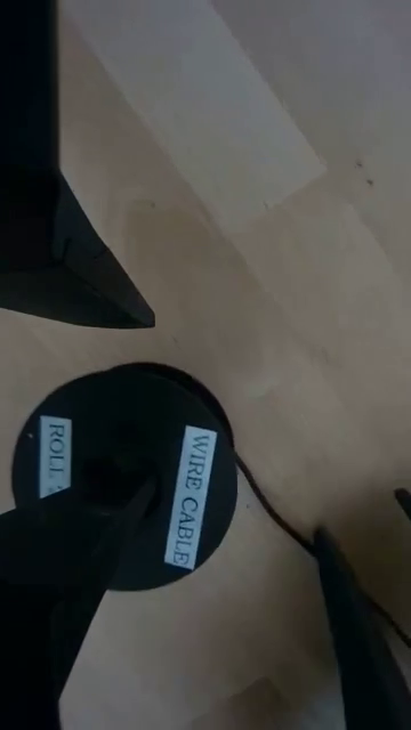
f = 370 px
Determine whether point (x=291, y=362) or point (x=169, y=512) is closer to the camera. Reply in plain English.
Out of point (x=291, y=362) and point (x=169, y=512), closest to the camera is point (x=169, y=512).

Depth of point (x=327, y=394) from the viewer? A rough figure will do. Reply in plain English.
The range from the camera to point (x=327, y=394) is 5 inches.

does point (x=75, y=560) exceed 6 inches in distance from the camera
nope

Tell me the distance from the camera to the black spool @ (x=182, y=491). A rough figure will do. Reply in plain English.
From the viewpoint of this photo, the black spool @ (x=182, y=491) is 4 inches away.

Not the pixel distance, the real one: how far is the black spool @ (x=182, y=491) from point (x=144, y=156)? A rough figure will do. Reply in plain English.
The black spool @ (x=182, y=491) and point (x=144, y=156) sit about 5 inches from each other.

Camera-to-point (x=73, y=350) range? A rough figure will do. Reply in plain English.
Measured from the camera, point (x=73, y=350) is 6 inches away.

